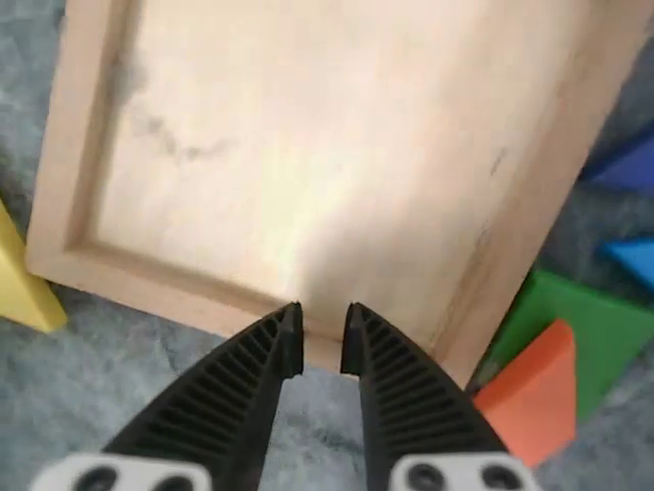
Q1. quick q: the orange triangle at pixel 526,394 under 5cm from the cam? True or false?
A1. false

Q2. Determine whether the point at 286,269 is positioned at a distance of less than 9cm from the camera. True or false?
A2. false

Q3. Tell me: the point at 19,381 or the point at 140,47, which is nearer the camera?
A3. point at 140,47

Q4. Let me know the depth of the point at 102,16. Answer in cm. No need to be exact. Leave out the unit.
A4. 11

